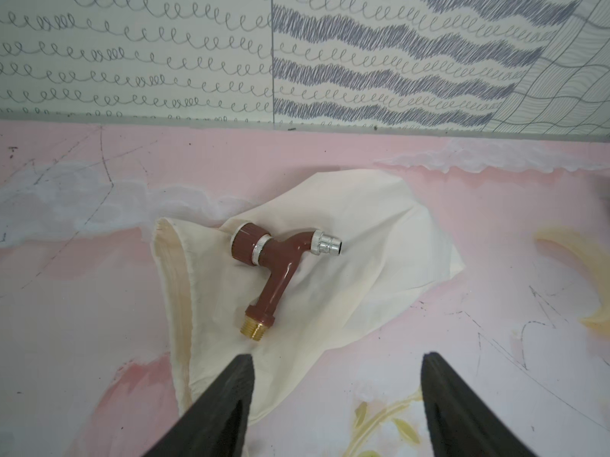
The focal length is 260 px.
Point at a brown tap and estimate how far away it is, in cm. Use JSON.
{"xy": [254, 246], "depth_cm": 25.9}
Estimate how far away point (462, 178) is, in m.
0.42
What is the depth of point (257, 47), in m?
0.33
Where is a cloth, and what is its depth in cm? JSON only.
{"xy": [348, 291], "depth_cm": 24.3}
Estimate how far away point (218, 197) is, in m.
0.32
